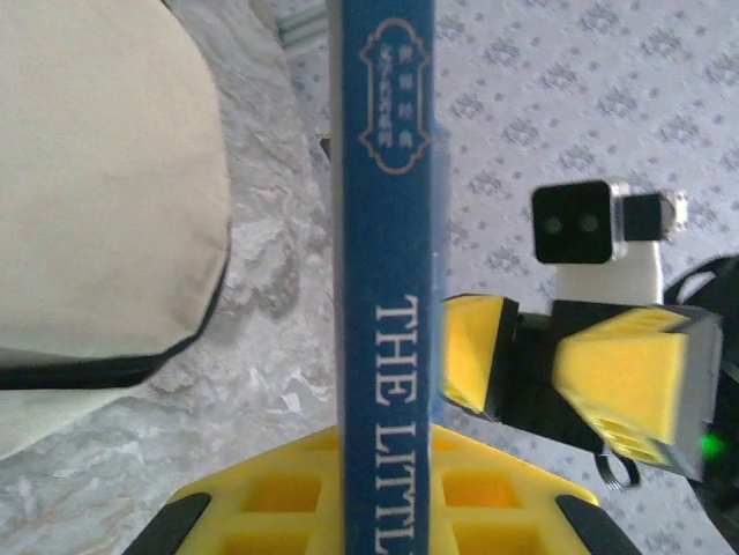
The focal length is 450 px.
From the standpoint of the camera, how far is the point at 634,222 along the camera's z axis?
0.21 meters

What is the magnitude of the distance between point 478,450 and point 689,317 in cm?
12.6

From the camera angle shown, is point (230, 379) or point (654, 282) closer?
point (654, 282)

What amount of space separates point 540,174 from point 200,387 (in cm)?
52.7

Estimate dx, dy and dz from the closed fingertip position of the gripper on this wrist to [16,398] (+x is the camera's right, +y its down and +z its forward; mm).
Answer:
(-132, 9, 70)

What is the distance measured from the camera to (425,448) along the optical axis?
51 millimetres

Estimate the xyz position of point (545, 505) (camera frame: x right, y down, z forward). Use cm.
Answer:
(2.3, 3.1, 6.1)

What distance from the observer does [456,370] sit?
0.695 feet

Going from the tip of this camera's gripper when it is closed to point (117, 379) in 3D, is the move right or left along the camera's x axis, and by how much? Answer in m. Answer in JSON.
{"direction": "left", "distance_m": 0.115}

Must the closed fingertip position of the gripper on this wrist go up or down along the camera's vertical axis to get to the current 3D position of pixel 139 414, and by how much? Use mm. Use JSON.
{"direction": "down", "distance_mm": 48}

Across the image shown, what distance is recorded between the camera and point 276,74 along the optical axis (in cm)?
59.2

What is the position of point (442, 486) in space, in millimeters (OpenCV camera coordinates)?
(11, 33, 71)

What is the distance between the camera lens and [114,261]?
23.0 cm

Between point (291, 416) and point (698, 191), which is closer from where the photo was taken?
point (291, 416)

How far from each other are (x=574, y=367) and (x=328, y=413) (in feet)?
1.38

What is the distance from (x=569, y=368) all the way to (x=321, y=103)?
67.2cm

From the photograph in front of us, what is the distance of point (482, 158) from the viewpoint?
65.6 centimetres

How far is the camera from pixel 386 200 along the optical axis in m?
0.05

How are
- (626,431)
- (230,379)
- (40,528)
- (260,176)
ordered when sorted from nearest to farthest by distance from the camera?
(626,431) → (40,528) → (230,379) → (260,176)

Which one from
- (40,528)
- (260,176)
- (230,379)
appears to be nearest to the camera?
(40,528)

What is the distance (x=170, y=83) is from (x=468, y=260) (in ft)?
1.58

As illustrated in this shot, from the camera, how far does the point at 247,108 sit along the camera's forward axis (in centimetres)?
49.7

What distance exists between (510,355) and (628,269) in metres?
0.07

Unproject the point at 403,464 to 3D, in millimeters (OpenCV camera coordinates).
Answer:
(3, 21, 51)

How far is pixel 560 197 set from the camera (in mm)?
226

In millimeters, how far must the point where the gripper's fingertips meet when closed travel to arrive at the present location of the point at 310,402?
407

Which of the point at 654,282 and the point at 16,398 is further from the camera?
the point at 654,282
